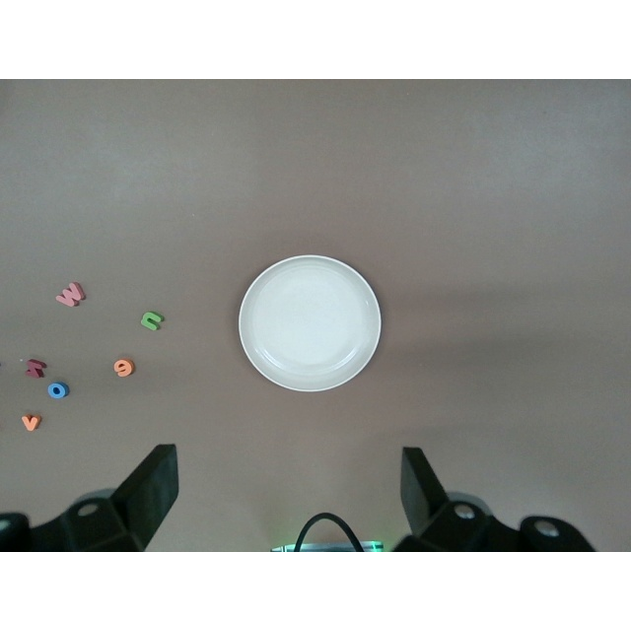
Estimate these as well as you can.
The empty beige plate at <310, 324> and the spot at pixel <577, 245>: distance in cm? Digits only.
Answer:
39.3
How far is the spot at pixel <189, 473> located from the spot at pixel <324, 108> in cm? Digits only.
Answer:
58.4
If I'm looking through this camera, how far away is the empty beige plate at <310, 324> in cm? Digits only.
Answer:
55.3
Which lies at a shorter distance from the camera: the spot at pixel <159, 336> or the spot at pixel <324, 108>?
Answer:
spot at pixel <324, 108>
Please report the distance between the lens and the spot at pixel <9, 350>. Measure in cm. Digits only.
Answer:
56.0
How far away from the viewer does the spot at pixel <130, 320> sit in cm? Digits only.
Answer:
55.1
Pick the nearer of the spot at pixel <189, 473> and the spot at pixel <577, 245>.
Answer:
spot at pixel <577, 245>
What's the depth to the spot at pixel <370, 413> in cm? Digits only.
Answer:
59.6
